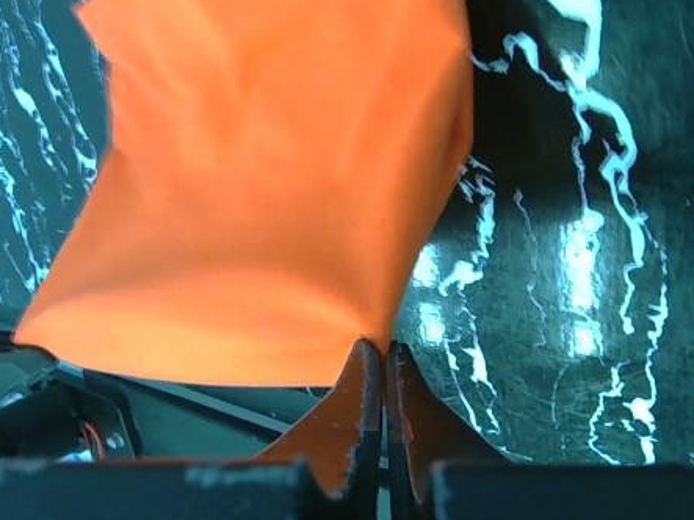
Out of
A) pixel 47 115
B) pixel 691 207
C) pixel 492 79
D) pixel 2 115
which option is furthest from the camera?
pixel 2 115

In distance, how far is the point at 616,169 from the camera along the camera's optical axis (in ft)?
0.613

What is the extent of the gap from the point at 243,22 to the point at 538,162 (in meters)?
0.137

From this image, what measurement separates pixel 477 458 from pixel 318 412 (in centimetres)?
3.0

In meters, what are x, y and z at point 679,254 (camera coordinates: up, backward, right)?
(0.002, -0.182, 0.102)

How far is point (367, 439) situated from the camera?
0.087 m

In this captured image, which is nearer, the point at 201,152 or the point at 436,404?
the point at 436,404

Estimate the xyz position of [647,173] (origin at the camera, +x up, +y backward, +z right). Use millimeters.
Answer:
(27, -181, 92)

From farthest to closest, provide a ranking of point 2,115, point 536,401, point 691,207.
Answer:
point 2,115
point 536,401
point 691,207

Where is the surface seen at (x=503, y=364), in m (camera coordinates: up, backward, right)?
(-0.041, -0.238, 0.062)

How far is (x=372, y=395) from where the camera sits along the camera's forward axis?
0.107 meters

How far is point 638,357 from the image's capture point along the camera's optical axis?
200 millimetres

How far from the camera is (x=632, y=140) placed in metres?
0.181

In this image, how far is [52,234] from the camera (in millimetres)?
485

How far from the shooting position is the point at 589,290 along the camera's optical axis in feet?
0.672

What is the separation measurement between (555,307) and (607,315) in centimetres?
1.9

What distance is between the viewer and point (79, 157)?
41.6 centimetres

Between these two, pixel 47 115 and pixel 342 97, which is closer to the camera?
pixel 342 97

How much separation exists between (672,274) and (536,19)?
9.1cm

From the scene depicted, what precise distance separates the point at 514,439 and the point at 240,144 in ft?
0.554

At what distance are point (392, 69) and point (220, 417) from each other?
0.275 m

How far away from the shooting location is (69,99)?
401mm

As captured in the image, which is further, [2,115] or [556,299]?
[2,115]
